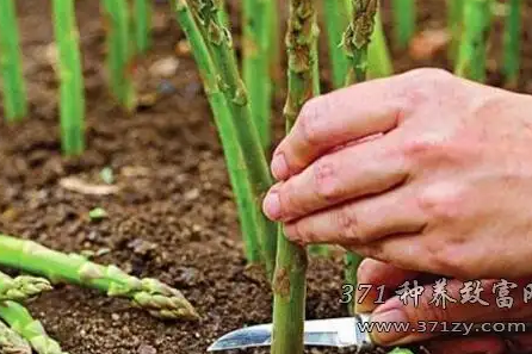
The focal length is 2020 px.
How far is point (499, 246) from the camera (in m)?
0.86
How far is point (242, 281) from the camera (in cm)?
108.3
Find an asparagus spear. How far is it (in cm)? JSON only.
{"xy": [359, 68], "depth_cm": 93.7}
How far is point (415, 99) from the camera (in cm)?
87.3
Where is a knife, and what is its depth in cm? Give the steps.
Pixel: (310, 334)
Edge pixels: (209, 347), (365, 330)
Size in pixels = √((365 − 209)² + (347 − 330)²) = 157 px
True size ≈ 7.7 cm
Distance = focal length × true size ÷ size in pixels = 2020 × 7.7 ÷ 157 = 99.1 cm
